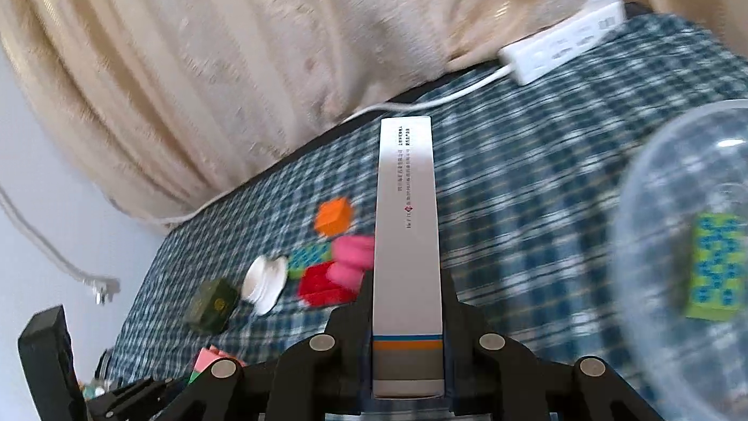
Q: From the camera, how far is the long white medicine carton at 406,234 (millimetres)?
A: Close to 118 mm.
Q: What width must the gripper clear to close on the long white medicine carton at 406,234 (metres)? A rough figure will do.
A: roughly 0.02 m
